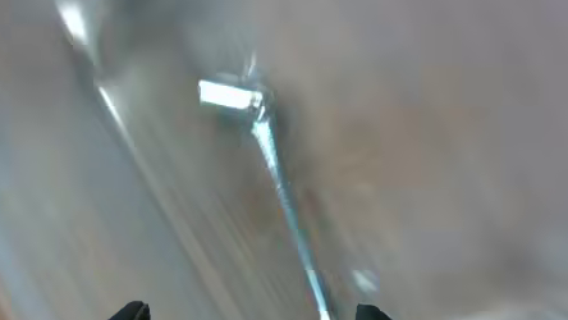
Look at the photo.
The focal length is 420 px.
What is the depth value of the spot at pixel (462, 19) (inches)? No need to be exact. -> Roughly 7 inches.
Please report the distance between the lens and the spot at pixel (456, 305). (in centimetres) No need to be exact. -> Roughly 20 centimetres.
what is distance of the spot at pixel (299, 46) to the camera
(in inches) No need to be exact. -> Roughly 8 inches.
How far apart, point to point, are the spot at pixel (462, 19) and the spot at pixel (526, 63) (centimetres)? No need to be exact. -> Roughly 3 centimetres.
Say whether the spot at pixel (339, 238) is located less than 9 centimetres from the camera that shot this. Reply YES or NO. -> NO.
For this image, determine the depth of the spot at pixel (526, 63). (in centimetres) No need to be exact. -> Roughly 18 centimetres.
